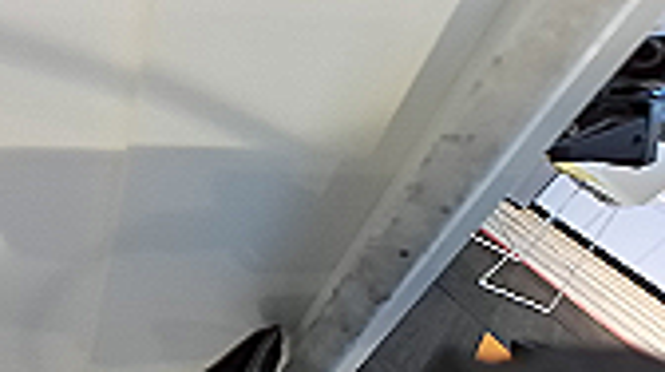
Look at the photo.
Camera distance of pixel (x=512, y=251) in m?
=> 2.56 m
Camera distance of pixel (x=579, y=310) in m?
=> 2.31 m
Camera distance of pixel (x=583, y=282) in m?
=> 2.49 m
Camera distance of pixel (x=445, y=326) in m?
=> 1.68 m
